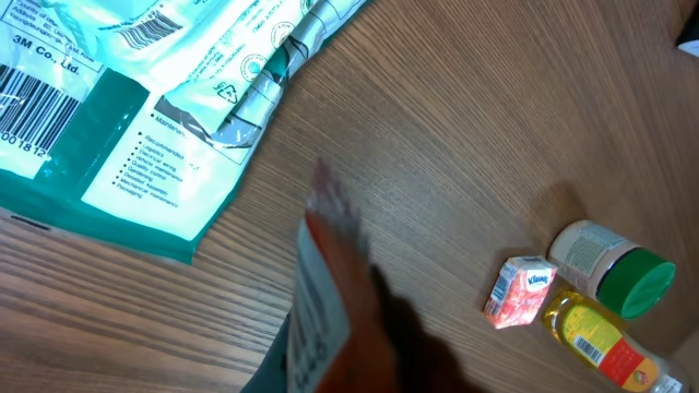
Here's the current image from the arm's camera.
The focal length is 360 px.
Input: Can you estimate how wide the jar at 613,269 actually is?
Options: 19 mm | 10 mm | 66 mm | 35 mm
Output: 66 mm
Input: Estimate the distance between the camera and the jar at 613,269.
Options: 725 mm | 320 mm | 482 mm | 1091 mm
Output: 320 mm
